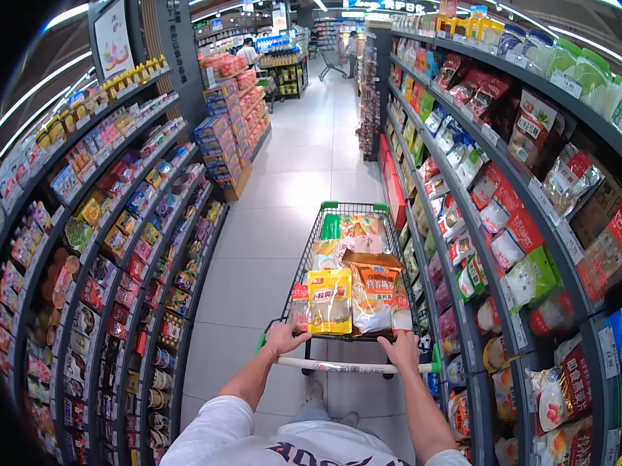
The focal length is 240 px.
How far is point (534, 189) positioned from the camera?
14.77 inches

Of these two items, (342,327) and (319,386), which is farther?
(319,386)

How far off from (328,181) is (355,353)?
1.846 metres

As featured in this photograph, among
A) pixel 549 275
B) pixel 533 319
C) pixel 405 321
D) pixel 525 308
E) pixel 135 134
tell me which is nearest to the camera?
pixel 549 275

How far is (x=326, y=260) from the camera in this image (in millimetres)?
996

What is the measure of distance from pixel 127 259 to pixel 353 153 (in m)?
2.667

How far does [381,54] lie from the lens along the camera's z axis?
178.5cm

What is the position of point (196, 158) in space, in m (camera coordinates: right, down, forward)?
(-1.069, -0.684, 1.956)

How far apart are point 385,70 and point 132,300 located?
2796 mm

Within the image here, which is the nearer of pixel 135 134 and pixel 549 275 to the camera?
pixel 549 275

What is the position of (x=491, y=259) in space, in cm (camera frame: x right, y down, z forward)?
(54.9, 7.8, 57.8)

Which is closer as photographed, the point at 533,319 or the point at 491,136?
the point at 533,319

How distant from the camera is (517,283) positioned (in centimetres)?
46.1

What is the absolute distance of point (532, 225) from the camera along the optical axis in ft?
1.460

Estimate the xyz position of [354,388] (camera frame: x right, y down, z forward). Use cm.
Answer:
(24.9, 99.6, 127.5)

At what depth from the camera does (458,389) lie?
0.757 m

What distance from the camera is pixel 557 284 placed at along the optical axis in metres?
0.331

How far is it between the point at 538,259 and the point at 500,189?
30.4 centimetres

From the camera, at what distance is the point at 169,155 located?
1637 mm

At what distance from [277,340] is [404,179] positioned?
1513 mm

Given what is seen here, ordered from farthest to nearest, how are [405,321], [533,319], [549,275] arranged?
1. [405,321]
2. [533,319]
3. [549,275]

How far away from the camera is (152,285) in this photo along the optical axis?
130.7cm

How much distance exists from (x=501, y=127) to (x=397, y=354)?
85.9cm
